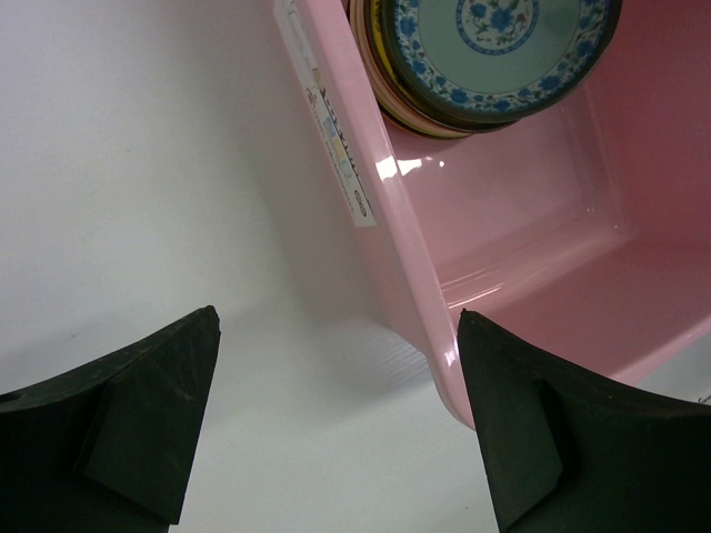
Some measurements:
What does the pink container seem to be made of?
It seems to be made of glossy plastic.

From where this photo was taken, how far away is the blue plate near [494, 46]? Use a full sentence.
The estimated depth of the blue plate near [494, 46] from the camera is 294 mm.

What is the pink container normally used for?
Storing or holding things.

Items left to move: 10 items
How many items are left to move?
10 items.

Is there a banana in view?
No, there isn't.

